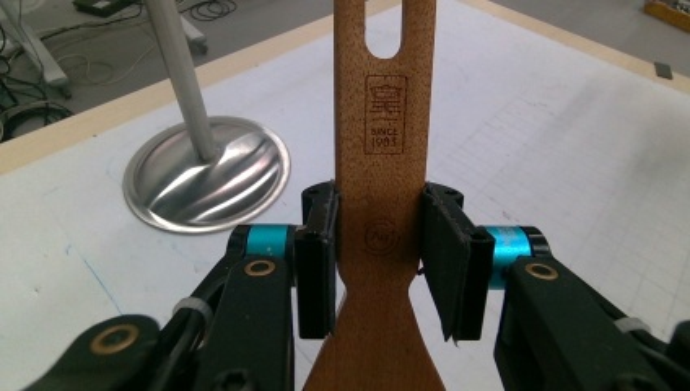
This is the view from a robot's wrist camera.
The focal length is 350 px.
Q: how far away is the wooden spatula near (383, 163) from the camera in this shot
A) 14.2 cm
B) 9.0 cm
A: B
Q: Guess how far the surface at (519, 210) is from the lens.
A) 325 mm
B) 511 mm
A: A
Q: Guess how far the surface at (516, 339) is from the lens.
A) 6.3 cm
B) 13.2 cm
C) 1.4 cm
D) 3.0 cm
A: A
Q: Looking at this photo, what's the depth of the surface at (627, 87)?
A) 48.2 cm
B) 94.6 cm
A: A
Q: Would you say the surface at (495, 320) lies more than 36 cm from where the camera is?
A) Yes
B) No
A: B
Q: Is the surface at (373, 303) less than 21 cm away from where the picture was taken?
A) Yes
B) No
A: A
